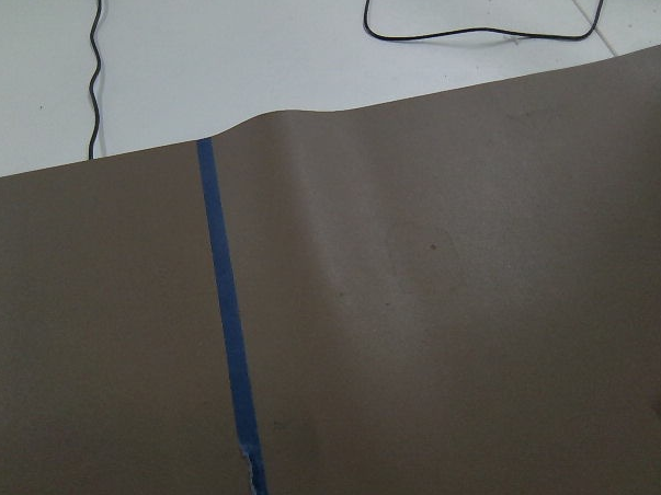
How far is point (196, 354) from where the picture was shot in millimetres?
267

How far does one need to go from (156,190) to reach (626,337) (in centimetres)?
28.2

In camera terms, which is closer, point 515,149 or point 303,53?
point 515,149

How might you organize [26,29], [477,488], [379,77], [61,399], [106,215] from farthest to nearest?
[26,29] > [379,77] > [106,215] > [61,399] > [477,488]

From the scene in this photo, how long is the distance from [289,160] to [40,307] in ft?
0.556

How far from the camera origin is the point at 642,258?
0.946 feet

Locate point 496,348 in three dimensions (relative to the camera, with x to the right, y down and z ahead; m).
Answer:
(0.086, 0.053, 0.265)

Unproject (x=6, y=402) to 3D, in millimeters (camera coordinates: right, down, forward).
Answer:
(-165, 79, 257)

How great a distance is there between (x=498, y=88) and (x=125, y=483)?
0.331 m

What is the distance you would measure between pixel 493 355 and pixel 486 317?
2.1 cm

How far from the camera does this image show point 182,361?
265 millimetres

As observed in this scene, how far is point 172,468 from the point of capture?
0.240m

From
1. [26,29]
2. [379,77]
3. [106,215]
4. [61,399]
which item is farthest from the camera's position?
[26,29]

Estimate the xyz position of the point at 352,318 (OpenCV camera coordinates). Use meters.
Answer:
(0.012, 0.038, 0.275)

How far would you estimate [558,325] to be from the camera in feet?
0.885

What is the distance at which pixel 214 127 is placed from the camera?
1.583ft

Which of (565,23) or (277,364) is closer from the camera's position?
(277,364)

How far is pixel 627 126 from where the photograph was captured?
0.338m

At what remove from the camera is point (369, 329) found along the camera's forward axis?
0.893 ft

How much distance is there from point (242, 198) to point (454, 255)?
13.2 cm

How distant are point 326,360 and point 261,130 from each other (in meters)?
0.164

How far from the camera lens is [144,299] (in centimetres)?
28.4

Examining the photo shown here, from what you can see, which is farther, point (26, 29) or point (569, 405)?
point (26, 29)
